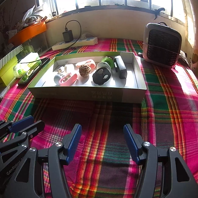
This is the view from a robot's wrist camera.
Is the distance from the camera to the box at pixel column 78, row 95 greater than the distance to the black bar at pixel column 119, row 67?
Nope
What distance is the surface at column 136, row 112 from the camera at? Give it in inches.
Roughly 5.8 inches
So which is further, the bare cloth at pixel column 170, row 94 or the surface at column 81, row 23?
The surface at column 81, row 23
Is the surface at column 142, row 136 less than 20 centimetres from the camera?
Yep
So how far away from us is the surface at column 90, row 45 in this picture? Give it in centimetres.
Roughly 39.0 centimetres
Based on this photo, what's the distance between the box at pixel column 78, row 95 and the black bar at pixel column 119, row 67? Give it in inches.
Roughly 4.2 inches
